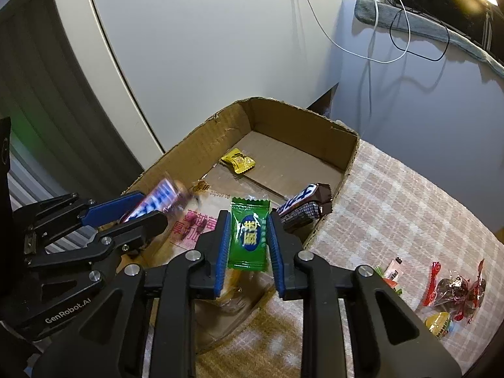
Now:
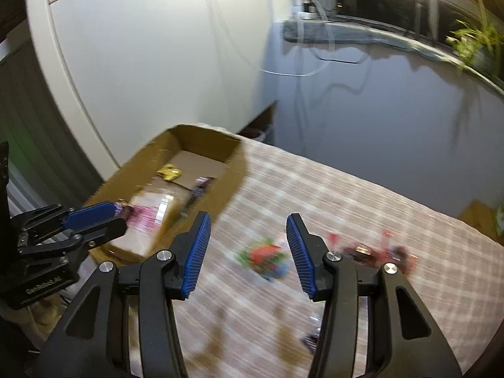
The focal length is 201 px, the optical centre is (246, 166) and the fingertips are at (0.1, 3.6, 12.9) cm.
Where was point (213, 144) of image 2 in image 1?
[301, 129]
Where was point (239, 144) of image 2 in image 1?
[356, 141]
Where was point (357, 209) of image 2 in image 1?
[450, 232]
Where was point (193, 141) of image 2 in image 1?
[268, 120]
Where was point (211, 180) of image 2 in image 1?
[324, 188]
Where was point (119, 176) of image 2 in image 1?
[166, 163]
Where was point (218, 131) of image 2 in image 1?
[316, 115]
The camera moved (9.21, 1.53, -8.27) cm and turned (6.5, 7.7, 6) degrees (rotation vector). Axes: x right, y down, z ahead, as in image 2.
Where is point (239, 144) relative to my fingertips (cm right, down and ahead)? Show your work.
Same point in image 1: (356, 141)
Lens distortion: too large to triangulate
Depth ≈ 29.6 cm
Right of the camera = (x - centre x) × depth / focal length = (239 - 246) × 29.6 / 201 = -1.0 cm
Down from the camera = (y - centre y) × depth / focal length = (144 - 166) × 29.6 / 201 = -3.2 cm
From the fingertips = (right, down, depth) - fingertips = (-1.0, -3.2, 29.6) - (0.1, 3.6, 12.9) = (-1.1, -6.8, 16.7) cm
Would the fingertips close on that exact spot? no
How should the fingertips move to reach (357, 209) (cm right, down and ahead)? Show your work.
Same point in image 1: (450, 232)
Lens distortion: too large to triangulate
Depth ≈ 25.0 cm
Right of the camera ≈ 15.8 cm
Down from the camera ≈ 6.0 cm
From the fingertips = (right, down, depth) - fingertips = (15.8, 6.0, 25.0) - (0.1, 3.6, 12.9) = (15.7, 2.4, 12.1) cm
Would the fingertips close on that exact spot? no
